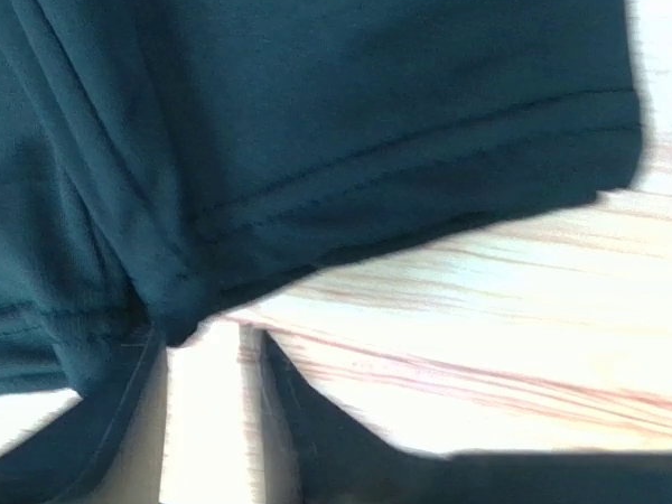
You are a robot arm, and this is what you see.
Looking at this photo, would you say the surface at <318, 333> is nearer to the camera than the surface at <86, 166>?
no
How far away does the surface at <218, 283> sit from the point where this was shot? Reply in plain English.
About 16.0 cm.
What's the z-distance of the surface at <615, 190> from the camera? Reply in plain English.
Approximately 15.2 cm.
What is the distance between the surface at <542, 149> and the surface at <616, 139>, measured point to point? Reply in plain English.
Straight line: 1.3 cm.
Give the depth of the surface at <542, 149> relative to the camera. Reply in plain English.
It's about 14.8 cm away.
